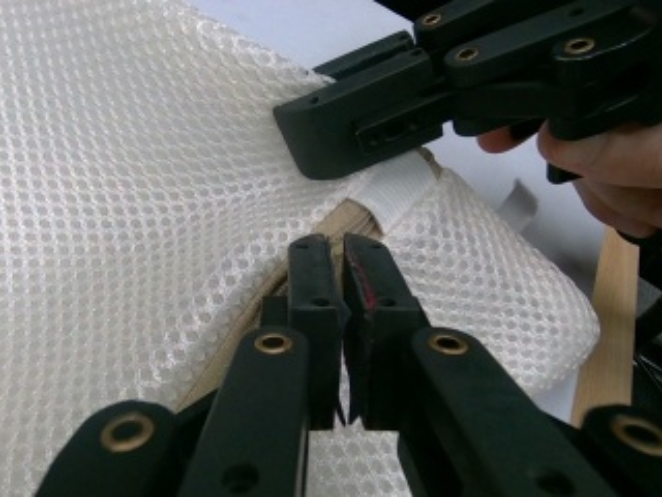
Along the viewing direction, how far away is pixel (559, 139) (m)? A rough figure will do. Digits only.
0.12
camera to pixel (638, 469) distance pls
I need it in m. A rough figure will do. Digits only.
0.05
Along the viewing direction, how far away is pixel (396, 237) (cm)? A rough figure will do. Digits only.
13
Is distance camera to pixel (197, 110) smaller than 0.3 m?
Yes
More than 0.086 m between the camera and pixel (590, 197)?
Yes
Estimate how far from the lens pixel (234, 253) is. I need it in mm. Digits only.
114
